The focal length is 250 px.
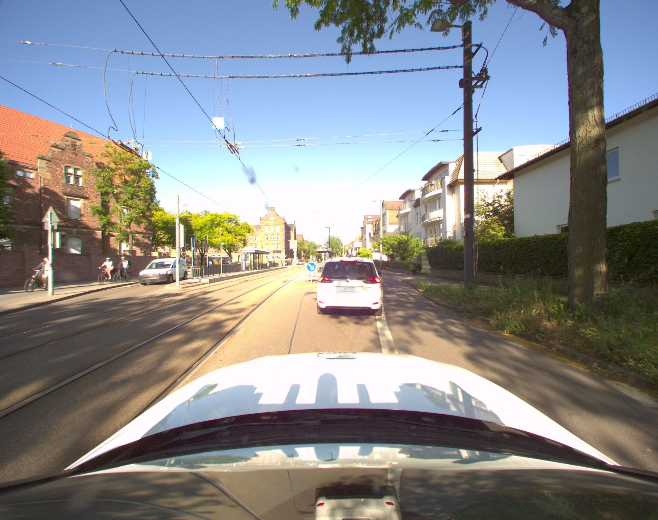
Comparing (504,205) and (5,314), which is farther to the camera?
(504,205)

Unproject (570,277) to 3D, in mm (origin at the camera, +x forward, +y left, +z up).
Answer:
(4710, -4530, -350)

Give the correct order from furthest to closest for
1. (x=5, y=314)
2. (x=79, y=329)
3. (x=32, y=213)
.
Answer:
(x=32, y=213) → (x=5, y=314) → (x=79, y=329)

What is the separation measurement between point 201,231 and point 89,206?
72.3 feet

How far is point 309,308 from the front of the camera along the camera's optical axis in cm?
767

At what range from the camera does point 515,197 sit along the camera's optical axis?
16792 millimetres

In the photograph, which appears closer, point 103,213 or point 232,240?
point 103,213

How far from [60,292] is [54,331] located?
9.79 meters

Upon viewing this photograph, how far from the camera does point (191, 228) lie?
51.3m

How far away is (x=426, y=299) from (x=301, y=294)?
530 centimetres

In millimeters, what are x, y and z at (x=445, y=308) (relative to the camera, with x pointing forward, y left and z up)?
(7763, -3544, -1569)

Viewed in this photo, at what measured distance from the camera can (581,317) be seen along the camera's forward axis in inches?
172

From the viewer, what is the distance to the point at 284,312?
23.7 feet

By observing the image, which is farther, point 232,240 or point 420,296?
point 232,240

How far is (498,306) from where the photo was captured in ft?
18.4

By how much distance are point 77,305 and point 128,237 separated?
29.0 meters

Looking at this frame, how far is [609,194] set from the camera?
1130cm

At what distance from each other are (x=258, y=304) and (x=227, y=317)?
6.15ft

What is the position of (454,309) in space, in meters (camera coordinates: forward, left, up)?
(7.41, -3.65, -1.51)

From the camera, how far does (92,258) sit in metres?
20.1

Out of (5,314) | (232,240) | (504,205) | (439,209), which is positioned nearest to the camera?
(5,314)

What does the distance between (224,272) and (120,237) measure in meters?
16.9

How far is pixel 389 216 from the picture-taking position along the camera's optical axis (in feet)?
163
